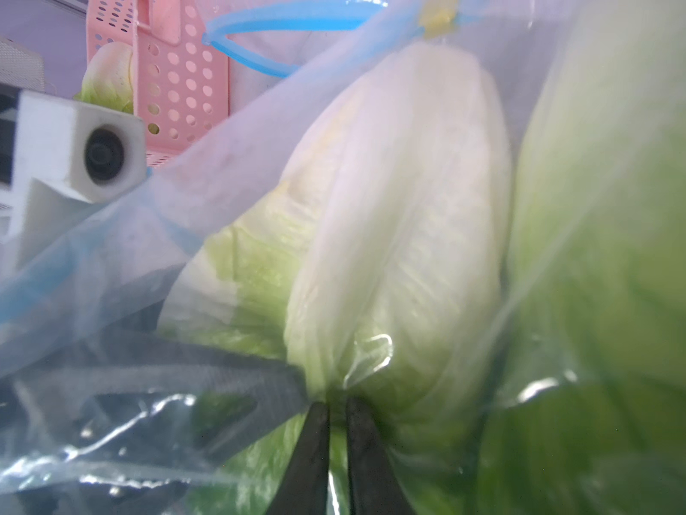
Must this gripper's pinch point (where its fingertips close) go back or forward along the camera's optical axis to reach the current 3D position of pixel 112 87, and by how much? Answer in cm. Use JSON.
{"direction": "forward", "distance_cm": 28.0}

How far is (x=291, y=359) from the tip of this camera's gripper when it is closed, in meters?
0.023

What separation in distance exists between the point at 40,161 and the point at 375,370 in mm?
137

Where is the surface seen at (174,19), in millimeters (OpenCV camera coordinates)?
(-145, -190, 238)

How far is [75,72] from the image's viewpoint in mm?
551

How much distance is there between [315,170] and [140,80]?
0.221m

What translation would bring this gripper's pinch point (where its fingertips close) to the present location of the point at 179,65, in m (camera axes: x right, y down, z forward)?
(-0.141, -0.205, 0.147)

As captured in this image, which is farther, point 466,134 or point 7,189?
point 7,189

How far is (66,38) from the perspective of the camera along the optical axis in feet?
1.767

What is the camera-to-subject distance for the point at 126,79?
0.386m

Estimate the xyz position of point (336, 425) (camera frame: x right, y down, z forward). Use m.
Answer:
(-0.002, 0.049, 0.091)

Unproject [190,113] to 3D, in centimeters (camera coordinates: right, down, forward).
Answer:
(-13.8, -12.1, 25.3)

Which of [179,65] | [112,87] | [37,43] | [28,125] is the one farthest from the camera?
[37,43]

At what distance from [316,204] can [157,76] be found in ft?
0.757

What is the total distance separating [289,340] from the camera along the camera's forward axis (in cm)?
10.3

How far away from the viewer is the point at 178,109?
9.66 inches

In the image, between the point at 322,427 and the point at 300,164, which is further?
the point at 300,164

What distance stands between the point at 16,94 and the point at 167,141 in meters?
0.154

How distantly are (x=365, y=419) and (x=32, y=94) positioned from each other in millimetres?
152

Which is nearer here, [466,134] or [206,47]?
[466,134]

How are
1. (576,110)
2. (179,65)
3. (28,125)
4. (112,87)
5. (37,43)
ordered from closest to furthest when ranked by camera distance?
(576,110) < (28,125) < (179,65) < (112,87) < (37,43)

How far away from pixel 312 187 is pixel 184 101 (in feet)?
0.738

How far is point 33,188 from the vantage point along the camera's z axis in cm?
10.3

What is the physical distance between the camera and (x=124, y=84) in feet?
1.258

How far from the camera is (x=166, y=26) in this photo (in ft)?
0.765

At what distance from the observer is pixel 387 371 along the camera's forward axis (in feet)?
0.307

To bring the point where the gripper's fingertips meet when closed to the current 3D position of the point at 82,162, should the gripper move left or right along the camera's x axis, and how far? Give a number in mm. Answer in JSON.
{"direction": "left", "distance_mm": 95}
